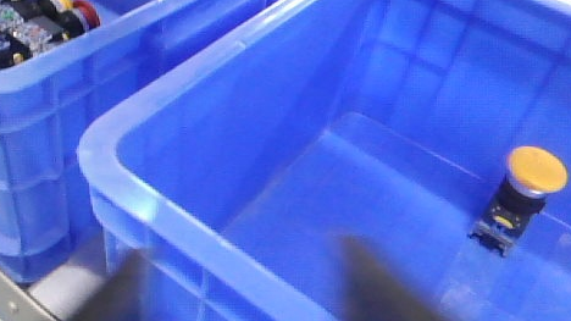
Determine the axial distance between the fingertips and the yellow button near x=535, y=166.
27.0 cm.

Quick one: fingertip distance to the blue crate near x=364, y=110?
Around 43.5 cm to the blue crate near x=364, y=110.

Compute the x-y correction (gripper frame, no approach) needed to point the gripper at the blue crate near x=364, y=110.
Shift 11.2 cm right and 10.7 cm down.

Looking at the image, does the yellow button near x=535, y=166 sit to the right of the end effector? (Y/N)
Y.

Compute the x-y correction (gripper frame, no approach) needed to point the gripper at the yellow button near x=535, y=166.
It's 19.7 cm right and 9.8 cm down.

